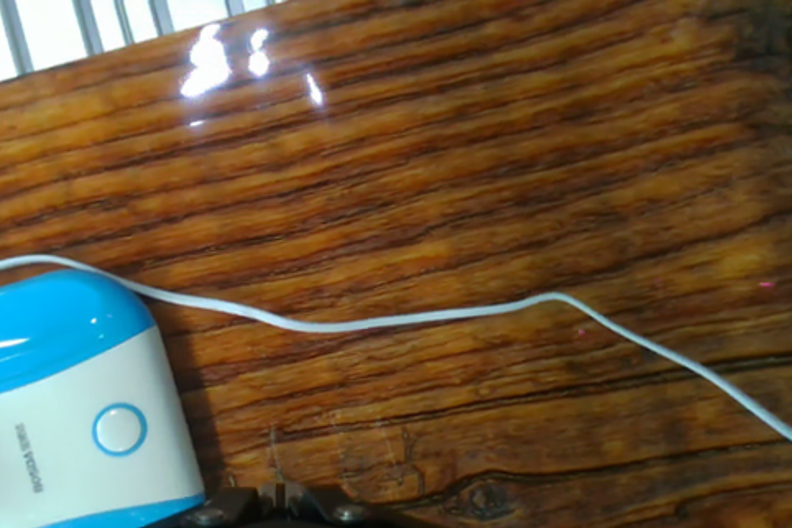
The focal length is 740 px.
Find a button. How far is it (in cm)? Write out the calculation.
Pixel: (119, 426)
Edges: (94, 429), (145, 429)
Span in the image = 145 - 94 = 51 px
True span ≈ 2.4 cm
Depth = focal length * true span / span in the image = 740 * 2.4 / 51 = 34.8 cm
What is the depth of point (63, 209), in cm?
39.8
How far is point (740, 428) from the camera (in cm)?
38.3
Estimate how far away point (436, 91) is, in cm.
39.1
